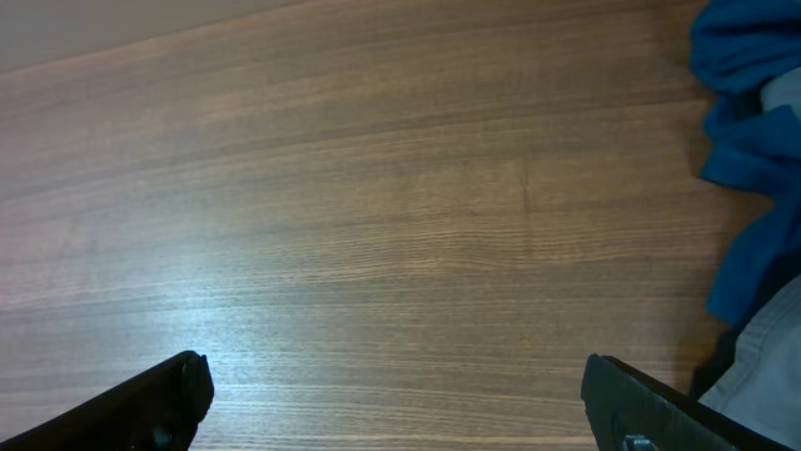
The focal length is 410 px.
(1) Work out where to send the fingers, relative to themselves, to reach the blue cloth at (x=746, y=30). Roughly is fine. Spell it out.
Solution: Right by eleven inches; up by three inches; forward by eleven inches.
